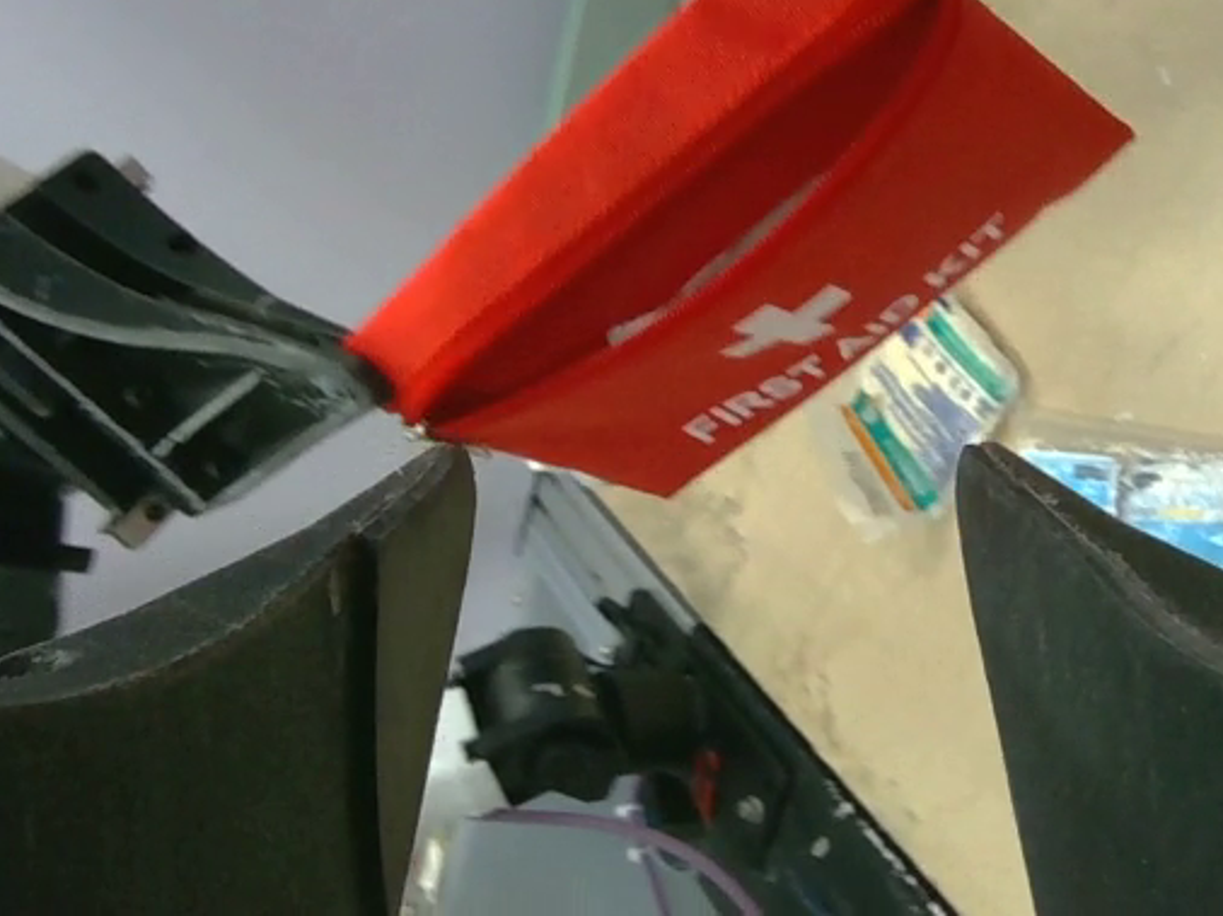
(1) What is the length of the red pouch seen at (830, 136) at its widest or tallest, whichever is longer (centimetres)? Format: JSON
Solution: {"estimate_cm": 17}
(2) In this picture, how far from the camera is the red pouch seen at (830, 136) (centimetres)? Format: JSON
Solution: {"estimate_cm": 22}
